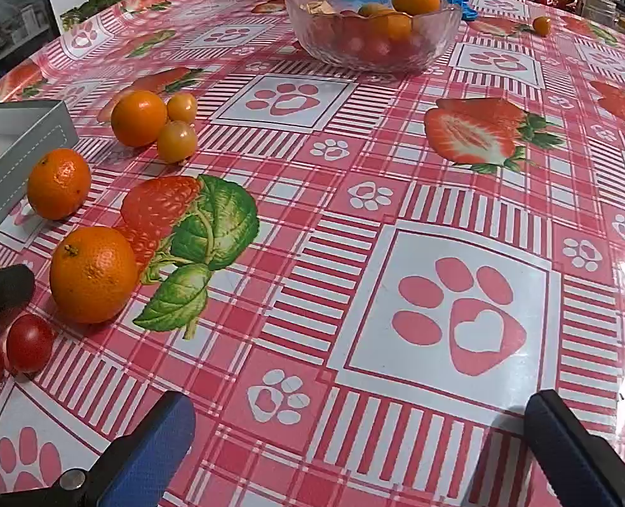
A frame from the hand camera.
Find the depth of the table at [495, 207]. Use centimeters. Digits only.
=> 15.5
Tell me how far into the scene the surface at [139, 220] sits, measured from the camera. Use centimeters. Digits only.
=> 17.3
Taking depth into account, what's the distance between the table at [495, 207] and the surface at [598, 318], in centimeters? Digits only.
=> 6.5
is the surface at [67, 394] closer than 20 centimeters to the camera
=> yes
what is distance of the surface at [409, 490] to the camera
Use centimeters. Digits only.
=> 9.0
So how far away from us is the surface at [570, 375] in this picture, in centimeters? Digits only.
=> 10.4
